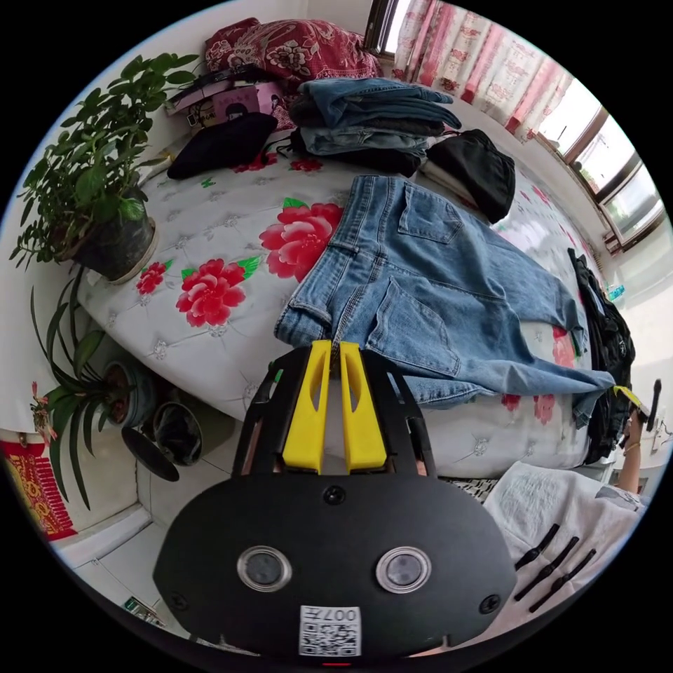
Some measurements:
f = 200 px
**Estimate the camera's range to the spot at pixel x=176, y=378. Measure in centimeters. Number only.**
26.0

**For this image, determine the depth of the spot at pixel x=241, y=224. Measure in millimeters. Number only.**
327

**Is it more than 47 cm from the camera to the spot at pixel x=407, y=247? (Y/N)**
N

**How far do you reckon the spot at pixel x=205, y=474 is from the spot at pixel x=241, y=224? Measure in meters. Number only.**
1.416

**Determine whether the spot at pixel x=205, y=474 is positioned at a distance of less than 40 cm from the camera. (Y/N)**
N

